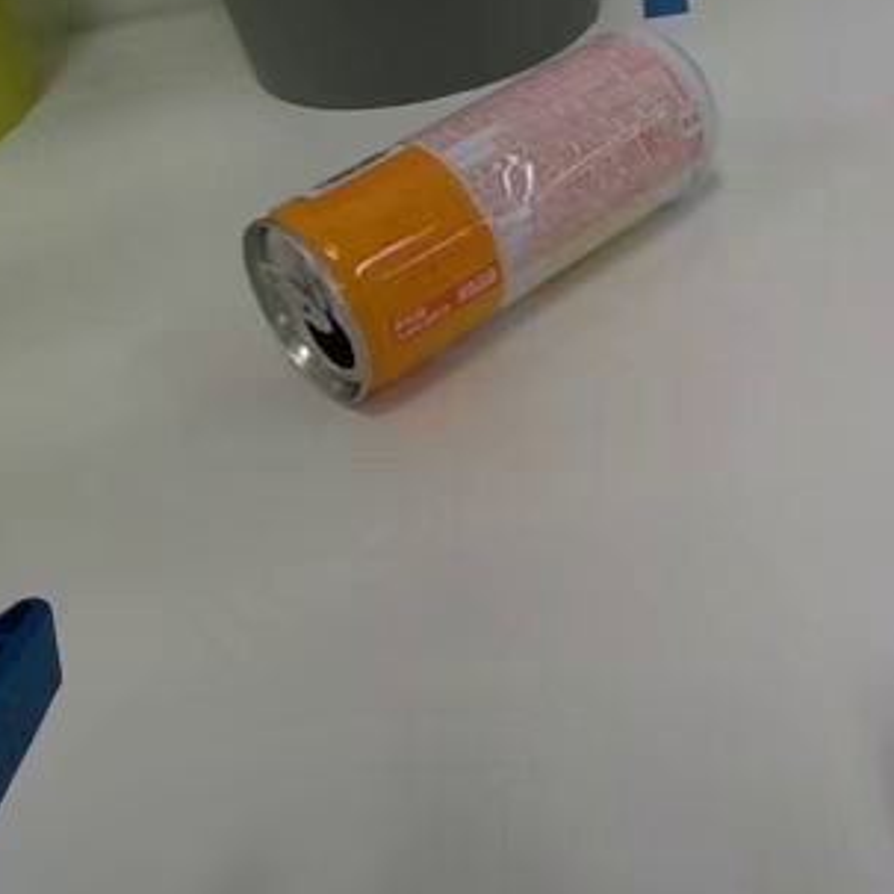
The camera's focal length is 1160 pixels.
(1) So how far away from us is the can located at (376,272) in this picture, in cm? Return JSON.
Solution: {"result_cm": 27.3}
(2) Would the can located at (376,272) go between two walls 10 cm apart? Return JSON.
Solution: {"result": true}
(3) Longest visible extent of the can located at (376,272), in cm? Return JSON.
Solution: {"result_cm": 13.8}
